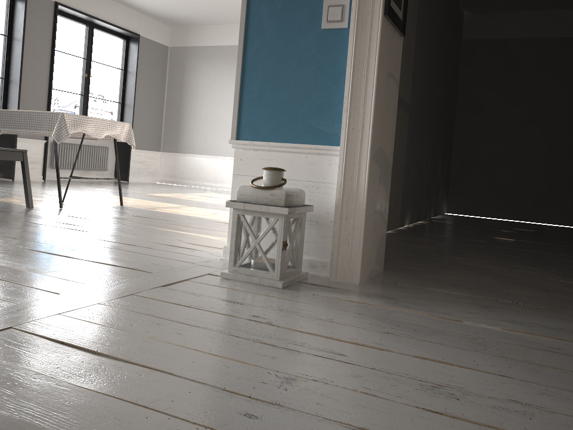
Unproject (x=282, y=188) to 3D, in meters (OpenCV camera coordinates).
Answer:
(-0.02, -0.12, 2.26)

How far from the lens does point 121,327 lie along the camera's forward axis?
1496 mm

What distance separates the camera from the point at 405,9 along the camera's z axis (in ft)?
8.30

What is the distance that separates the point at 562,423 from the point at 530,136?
7126mm

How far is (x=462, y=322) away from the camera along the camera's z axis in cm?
185

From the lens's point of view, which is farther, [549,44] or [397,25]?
[549,44]

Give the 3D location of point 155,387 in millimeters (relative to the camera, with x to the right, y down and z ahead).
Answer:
(-273, 360, 1130)

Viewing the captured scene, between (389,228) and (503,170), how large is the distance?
12.5ft

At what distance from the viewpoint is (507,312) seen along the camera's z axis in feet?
6.70

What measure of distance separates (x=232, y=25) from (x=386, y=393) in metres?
9.09

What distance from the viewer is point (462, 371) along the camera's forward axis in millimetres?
1375

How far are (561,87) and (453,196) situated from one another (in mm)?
2118

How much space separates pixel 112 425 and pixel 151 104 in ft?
30.6

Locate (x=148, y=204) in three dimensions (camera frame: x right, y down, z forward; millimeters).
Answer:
(-1408, -111, 5380)

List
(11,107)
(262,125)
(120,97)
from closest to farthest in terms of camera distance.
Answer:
(262,125)
(11,107)
(120,97)

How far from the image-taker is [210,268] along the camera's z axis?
94.7 inches

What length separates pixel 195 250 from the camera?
2.86 metres

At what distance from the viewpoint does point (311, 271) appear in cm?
242

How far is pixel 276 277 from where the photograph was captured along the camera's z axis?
215 cm

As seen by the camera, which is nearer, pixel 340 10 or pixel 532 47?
pixel 340 10

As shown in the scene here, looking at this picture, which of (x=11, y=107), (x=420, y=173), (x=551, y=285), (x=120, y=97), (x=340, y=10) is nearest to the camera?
(x=340, y=10)

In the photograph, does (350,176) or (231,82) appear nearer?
(350,176)

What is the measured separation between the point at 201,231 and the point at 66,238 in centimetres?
99
